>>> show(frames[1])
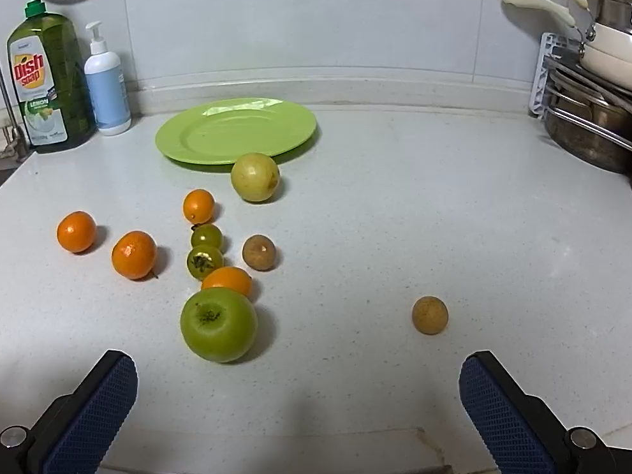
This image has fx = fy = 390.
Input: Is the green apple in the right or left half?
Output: left
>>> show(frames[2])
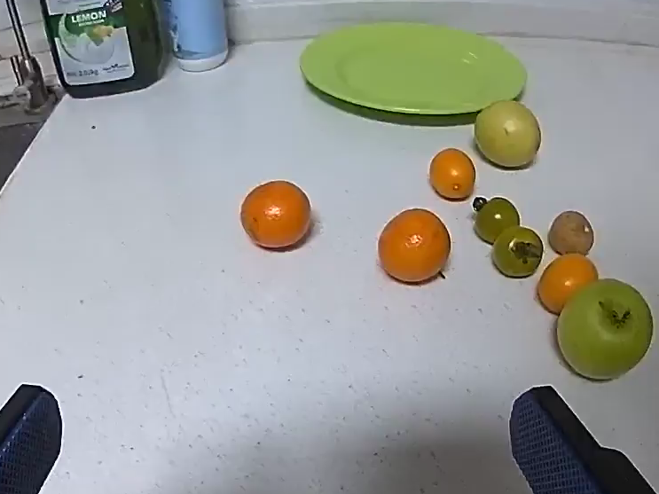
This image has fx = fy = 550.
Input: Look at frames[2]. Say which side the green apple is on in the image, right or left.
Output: right
